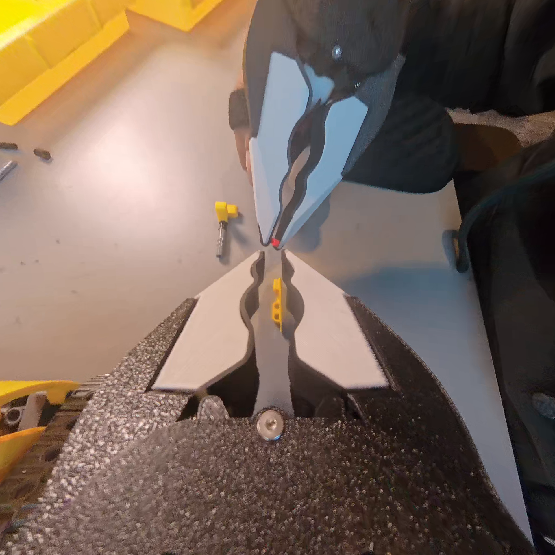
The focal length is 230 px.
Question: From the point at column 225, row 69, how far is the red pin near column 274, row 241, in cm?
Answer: 25.1 cm

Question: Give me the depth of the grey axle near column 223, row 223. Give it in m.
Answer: 0.196 m

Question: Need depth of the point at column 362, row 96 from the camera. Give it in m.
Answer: 0.139 m

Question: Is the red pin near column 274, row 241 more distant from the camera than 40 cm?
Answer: No

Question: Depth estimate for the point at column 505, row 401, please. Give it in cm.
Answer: 17.1 cm

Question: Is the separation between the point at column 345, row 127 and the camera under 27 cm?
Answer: Yes

